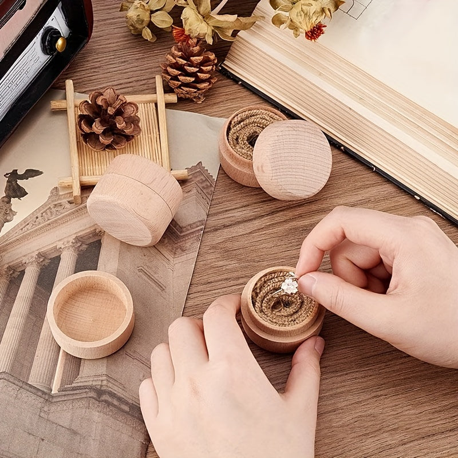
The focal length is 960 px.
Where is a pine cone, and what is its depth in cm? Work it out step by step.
Pixel: (189, 70)
Opposite edges: (185, 39), (194, 101)
Size in the image = √((194 - 185)² + (101 - 39)²) = 63 px
Actual size ≈ 3.9 cm
Distance from the camera = focal length × actual size / size in the image = 960 × 3.9 / 63 = 59.4 cm
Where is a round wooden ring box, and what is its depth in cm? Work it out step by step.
Pixel: (134, 200)
Opposite edges: (90, 213), (180, 187)
Size in the image = √((180 - 90)² + (213 - 187)²) = 94 px
Actual size ≈ 5.4 cm
Distance from the camera = focal length × actual size / size in the image = 960 × 5.4 / 94 = 55.1 cm
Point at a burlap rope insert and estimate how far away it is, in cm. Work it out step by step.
Pixel: (280, 301)
Opposite edges: (253, 287), (308, 316)
Size in the image = √((308 - 253)² + (316 - 287)²) = 62 px
Actual size ≈ 3.5 cm
Distance from the camera = focal length × actual size / size in the image = 960 × 3.5 / 62 = 54.2 cm
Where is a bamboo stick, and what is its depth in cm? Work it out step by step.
Pixel: (130, 98)
Opposite edges: (51, 104), (176, 96)
Size in the image = √((176 - 51)² + (104 - 96)²) = 125 px
Actual size ≈ 7.9 cm
Distance from the camera = focal length × actual size / size in the image = 960 × 7.9 / 125 = 60.7 cm
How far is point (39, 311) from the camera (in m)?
0.545
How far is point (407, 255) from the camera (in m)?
0.502
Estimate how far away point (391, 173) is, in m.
0.591
